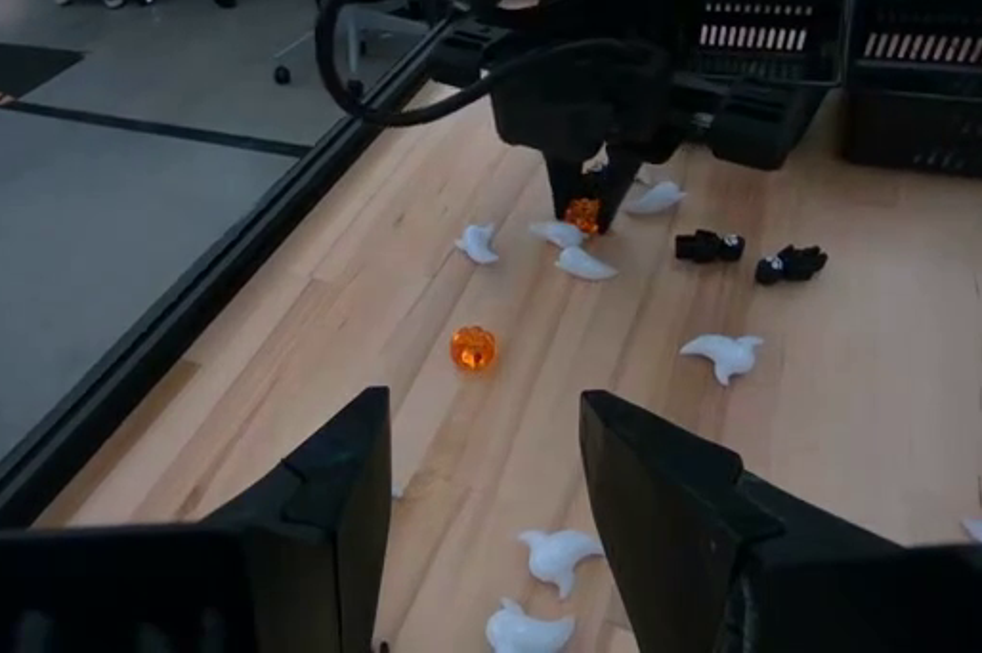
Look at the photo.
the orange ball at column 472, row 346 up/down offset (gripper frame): Down: 6.3 centimeters
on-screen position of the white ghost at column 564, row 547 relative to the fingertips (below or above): Below
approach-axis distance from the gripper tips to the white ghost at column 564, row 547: 9.6 centimeters
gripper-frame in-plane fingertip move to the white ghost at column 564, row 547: Right: 3.1 centimeters; down: 10.9 centimeters
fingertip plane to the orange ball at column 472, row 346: 18.4 centimeters
